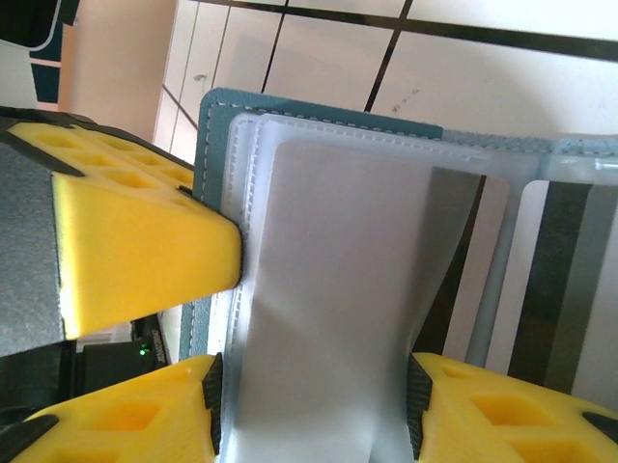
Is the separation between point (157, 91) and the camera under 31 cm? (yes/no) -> no
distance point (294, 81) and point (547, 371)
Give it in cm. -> around 16.5 cm
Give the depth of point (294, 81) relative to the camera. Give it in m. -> around 0.193 m
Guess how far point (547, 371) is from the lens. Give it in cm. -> around 8.3 cm
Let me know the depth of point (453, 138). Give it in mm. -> around 90 mm
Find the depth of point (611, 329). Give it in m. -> around 0.075 m
